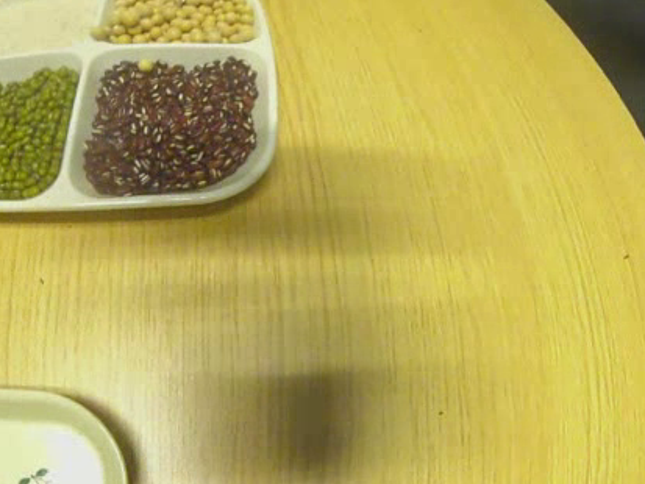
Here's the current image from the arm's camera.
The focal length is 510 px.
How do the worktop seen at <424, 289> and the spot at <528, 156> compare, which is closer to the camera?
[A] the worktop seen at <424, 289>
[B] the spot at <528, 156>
[A]

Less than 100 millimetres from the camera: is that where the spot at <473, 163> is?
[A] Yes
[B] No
[B]

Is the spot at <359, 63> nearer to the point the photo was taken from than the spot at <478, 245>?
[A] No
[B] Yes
[A]

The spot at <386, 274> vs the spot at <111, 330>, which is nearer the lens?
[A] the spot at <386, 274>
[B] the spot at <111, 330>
[B]

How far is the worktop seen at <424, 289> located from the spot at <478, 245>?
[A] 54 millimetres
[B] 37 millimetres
[B]

